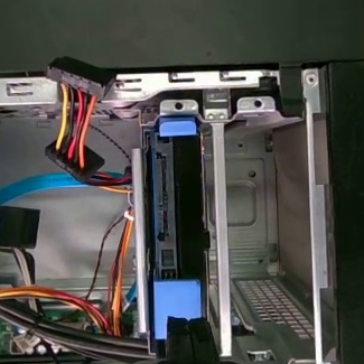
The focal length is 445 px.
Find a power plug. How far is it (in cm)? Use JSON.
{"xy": [77, 83], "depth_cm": 17.2}
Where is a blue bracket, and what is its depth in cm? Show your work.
Position in the image: (176, 306)
Edge pixels: (153, 309), (202, 309)
Size in pixels = 202 - 153 = 49 px
Physical size: about 2.2 cm
Depth = focal length * physical size / size in pixels = 445 * 2.2 / 49 = 20.0 cm
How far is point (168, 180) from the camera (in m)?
0.21
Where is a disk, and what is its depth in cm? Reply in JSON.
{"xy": [179, 213], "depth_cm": 20.6}
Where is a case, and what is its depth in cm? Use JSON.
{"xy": [85, 23], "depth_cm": 18.7}
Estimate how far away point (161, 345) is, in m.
0.20
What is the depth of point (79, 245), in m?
0.36
